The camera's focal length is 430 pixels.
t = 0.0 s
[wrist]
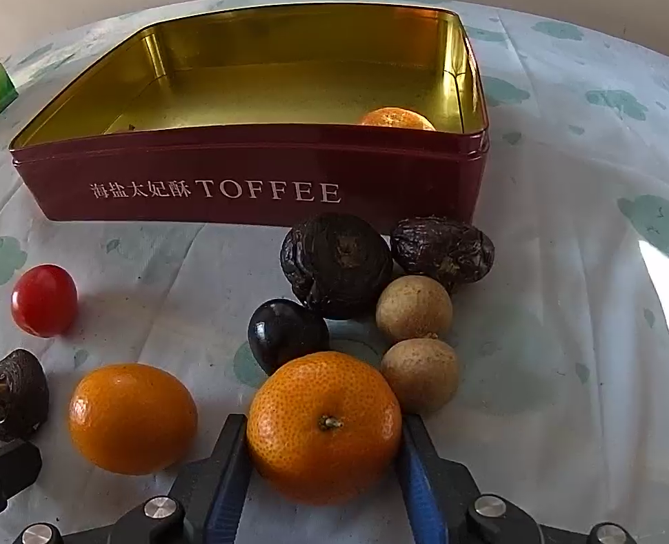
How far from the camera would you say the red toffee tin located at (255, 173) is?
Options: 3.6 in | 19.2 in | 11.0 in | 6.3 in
6.3 in
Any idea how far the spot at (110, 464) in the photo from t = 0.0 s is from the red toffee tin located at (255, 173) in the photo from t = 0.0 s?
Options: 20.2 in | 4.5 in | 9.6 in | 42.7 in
4.5 in
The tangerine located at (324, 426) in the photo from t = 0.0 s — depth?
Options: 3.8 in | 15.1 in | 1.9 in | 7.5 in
3.8 in
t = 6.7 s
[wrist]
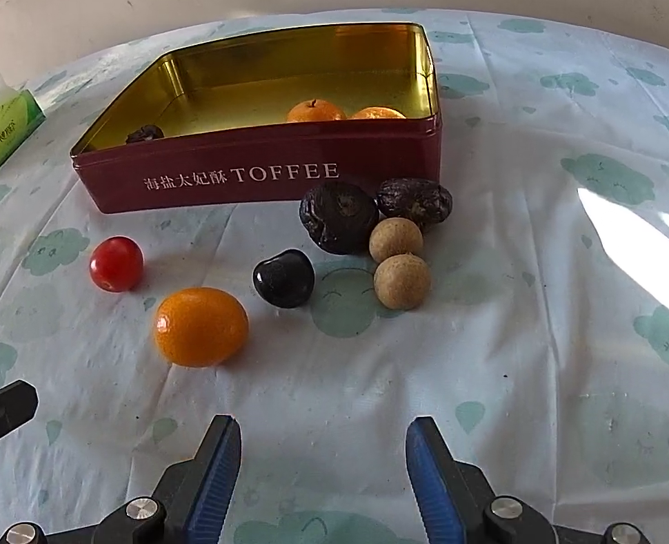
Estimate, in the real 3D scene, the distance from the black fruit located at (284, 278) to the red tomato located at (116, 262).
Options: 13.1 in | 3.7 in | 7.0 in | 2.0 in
3.7 in
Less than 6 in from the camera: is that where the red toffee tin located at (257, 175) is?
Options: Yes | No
No
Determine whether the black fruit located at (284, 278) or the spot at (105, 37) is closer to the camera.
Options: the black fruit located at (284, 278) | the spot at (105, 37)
the black fruit located at (284, 278)
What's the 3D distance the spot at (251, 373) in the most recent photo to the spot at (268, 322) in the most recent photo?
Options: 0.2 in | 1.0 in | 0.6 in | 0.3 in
1.0 in
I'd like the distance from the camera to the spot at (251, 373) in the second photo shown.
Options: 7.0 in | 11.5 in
7.0 in
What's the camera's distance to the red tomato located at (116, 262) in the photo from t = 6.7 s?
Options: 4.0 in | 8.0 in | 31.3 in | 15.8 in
8.0 in
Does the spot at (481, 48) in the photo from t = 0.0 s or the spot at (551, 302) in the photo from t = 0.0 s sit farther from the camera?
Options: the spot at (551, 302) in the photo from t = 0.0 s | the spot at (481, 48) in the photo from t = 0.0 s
the spot at (481, 48) in the photo from t = 0.0 s
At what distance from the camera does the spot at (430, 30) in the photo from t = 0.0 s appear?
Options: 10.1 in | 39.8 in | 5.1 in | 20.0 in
10.1 in
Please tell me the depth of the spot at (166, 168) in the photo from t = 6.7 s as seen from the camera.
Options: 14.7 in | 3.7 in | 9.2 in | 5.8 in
9.2 in
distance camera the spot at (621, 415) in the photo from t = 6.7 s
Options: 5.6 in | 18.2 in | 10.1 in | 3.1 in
5.6 in
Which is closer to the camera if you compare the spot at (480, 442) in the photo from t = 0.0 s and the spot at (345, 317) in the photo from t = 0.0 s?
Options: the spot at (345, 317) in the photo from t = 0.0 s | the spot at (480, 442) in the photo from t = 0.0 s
the spot at (480, 442) in the photo from t = 0.0 s
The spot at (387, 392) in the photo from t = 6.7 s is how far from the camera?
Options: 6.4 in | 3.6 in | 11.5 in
6.4 in
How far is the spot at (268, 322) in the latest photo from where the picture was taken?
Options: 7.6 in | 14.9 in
7.6 in
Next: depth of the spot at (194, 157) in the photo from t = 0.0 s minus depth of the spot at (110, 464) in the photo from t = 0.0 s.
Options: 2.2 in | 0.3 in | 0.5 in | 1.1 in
2.2 in
